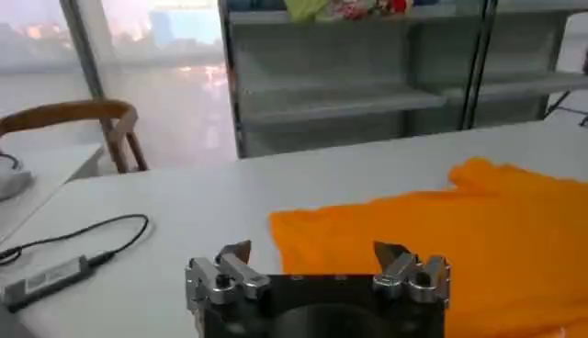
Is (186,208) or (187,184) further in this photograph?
(187,184)

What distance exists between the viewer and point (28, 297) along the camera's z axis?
0.318m

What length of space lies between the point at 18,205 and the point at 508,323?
2.358 feet

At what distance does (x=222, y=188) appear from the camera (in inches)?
21.36

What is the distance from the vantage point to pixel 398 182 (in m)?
0.535

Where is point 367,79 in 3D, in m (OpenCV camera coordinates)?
(0.379, -0.492, 1.595)

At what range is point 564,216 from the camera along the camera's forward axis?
1.382ft

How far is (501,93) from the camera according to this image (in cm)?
139.1

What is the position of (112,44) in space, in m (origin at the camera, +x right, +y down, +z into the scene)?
(-0.903, -0.635, 1.486)

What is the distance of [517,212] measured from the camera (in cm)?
43.5

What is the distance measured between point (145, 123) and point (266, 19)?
3.241 feet

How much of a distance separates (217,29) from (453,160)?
1.357 metres

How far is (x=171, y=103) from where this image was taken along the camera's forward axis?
164.7 centimetres

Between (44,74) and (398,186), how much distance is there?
179.4 cm

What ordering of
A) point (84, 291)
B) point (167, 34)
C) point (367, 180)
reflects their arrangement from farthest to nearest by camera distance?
point (167, 34) > point (367, 180) > point (84, 291)

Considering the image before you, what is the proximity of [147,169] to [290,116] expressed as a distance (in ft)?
2.442

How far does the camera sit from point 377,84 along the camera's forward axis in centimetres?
160.8

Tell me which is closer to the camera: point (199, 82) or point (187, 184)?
point (187, 184)

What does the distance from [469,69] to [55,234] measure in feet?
4.580

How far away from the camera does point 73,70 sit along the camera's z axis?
4.936ft

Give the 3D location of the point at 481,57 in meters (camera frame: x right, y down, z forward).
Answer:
(0.724, -0.448, 1.165)

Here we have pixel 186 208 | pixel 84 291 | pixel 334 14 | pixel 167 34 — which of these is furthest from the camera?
pixel 167 34

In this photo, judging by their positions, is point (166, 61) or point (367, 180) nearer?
point (367, 180)
